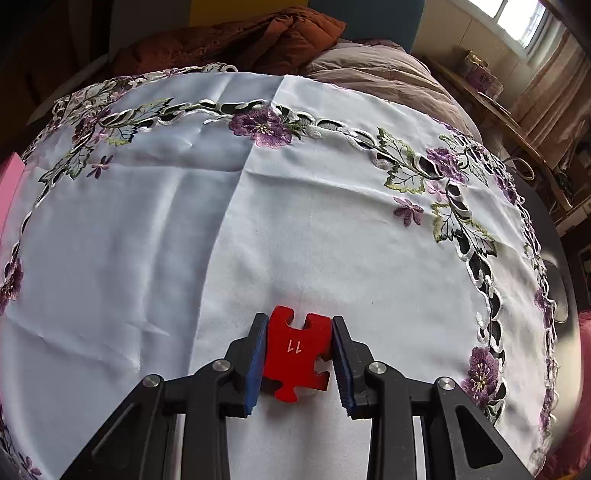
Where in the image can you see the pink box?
[5,207]

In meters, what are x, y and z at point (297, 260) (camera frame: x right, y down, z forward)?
(0.001, 0.012, 0.138)

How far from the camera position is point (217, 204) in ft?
0.483

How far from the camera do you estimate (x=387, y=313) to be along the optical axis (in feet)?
0.431

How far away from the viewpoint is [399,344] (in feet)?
0.401

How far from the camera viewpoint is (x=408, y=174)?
0.655ft

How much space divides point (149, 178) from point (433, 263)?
22.4cm

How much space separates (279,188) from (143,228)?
97 millimetres

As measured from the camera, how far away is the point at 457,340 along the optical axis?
0.417 ft

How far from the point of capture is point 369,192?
0.176 m

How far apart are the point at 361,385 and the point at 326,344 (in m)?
0.037

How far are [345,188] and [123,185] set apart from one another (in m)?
0.172

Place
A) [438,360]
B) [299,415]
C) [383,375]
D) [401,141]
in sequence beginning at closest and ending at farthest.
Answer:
[383,375]
[299,415]
[438,360]
[401,141]

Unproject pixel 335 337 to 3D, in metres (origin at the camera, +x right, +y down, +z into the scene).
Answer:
(0.018, 0.044, 0.098)

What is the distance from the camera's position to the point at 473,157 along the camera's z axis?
0.264 meters

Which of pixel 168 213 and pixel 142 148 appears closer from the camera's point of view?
pixel 168 213

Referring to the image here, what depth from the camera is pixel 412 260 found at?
15.3 cm

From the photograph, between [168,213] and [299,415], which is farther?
[168,213]
